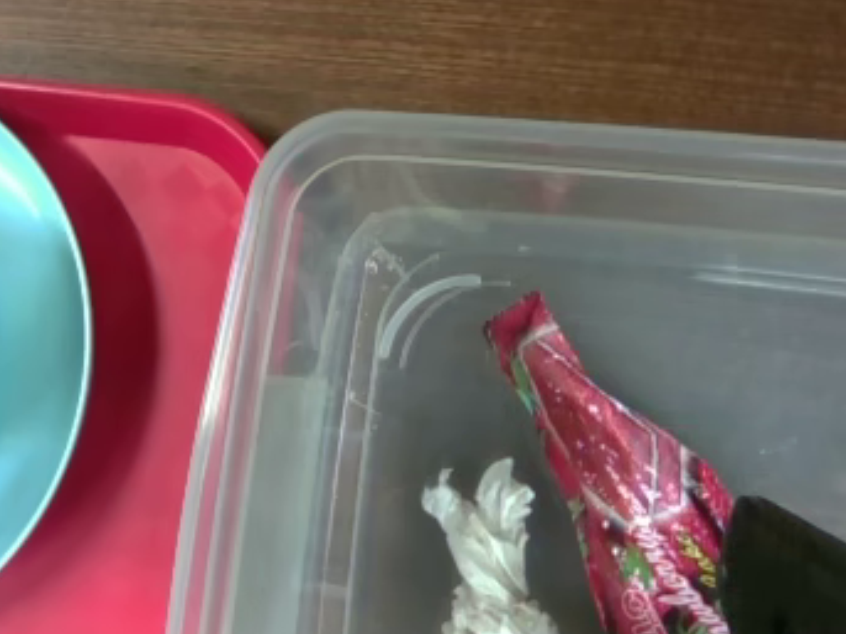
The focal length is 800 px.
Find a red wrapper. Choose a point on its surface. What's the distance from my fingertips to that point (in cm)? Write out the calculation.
Where the fingertips would meet: pixel (333, 532), depth ≈ 9.5 cm
Red wrapper: pixel (647, 497), depth ≈ 21.3 cm
Ahead = object depth - fingertip depth = 21.3 - 9.5 = 11.8 cm
Right of the fingertips ≈ 8.3 cm
Down from the fingertips ≈ 3.4 cm
Distance = sqrt(ahead^2 + right^2 + down^2) = sqrt(11.8^2 + 8.3^2 + 3.4^2) = 14.8 cm
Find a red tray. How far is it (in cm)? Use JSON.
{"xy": [149, 156], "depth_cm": 26.5}
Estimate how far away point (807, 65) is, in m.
0.245
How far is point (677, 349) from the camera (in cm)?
23.3
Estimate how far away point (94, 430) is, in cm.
25.5
